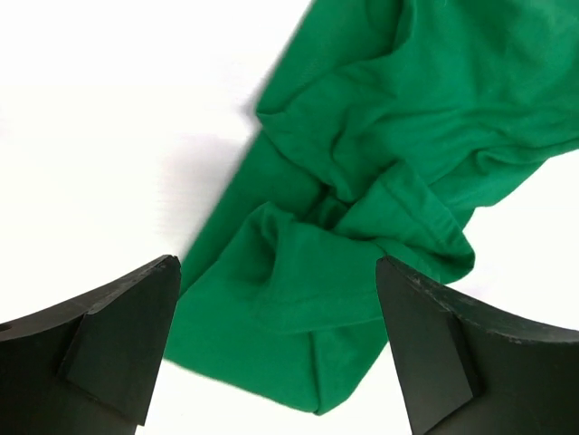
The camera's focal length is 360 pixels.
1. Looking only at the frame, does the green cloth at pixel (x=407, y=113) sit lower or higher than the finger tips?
Higher
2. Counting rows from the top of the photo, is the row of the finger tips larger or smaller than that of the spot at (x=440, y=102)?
Larger
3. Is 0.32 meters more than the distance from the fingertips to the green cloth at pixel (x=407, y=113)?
Yes
